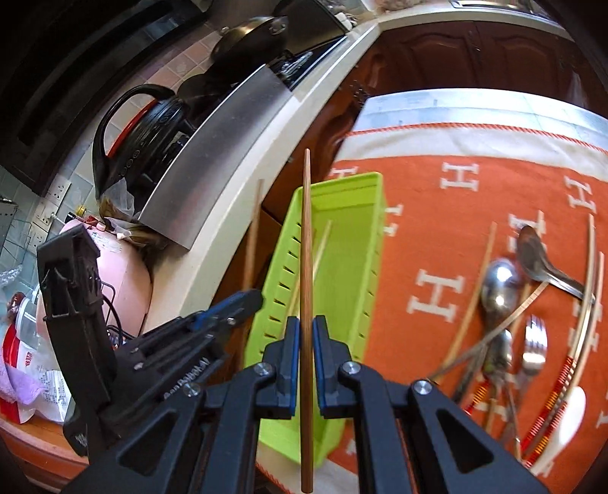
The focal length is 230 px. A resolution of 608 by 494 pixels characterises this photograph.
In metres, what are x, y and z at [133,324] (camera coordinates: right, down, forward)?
(-0.276, 0.101, 0.290)

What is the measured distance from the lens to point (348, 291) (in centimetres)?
24.3

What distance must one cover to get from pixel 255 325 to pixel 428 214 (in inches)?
8.79

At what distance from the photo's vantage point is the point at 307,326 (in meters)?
0.115

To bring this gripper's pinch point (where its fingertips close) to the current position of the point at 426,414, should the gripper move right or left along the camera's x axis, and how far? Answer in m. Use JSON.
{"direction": "right", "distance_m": 0.036}

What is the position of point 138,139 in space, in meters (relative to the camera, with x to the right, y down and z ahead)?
(-0.305, -0.226, 0.302)

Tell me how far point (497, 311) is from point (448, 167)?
0.182 metres

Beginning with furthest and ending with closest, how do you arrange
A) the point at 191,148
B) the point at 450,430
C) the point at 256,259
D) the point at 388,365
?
the point at 256,259 > the point at 191,148 > the point at 388,365 > the point at 450,430

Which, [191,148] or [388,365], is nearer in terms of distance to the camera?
[388,365]

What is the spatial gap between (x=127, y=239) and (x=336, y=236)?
14.25 inches

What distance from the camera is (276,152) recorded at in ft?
1.013

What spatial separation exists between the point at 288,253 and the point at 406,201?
0.510 ft

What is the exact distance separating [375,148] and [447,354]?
297 millimetres

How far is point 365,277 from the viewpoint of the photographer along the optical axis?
19.2 cm

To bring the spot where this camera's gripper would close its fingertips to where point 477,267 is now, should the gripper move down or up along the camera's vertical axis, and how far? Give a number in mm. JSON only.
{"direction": "up", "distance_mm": 31}

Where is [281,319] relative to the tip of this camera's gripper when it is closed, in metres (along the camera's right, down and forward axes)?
(-0.028, 0.030, 0.134)

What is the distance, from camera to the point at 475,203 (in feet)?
0.639

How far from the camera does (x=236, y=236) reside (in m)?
0.293

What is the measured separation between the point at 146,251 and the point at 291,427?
1.451 ft

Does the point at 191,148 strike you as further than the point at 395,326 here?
Yes

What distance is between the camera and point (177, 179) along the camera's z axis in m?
0.266

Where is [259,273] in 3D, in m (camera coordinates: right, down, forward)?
(-0.071, 0.018, 0.362)

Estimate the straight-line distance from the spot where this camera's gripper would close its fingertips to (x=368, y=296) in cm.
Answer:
9.5

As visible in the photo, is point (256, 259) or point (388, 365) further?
point (256, 259)

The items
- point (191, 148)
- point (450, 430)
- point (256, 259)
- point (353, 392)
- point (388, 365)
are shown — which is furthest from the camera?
point (256, 259)

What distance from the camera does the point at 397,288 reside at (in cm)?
21.5

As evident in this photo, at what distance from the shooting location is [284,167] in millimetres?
346
